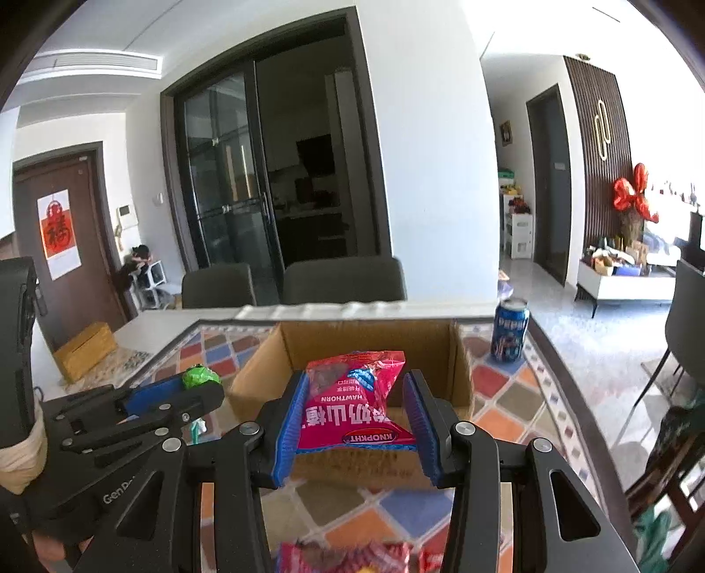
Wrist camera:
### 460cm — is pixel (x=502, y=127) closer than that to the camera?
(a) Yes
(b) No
(a)

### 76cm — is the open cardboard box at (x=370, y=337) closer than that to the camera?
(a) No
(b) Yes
(b)

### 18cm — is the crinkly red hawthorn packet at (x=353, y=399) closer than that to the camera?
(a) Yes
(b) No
(a)

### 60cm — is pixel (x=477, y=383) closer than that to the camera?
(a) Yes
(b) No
(a)

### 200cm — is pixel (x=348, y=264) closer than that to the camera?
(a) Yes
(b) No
(a)

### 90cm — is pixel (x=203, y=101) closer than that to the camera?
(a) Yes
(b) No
(b)

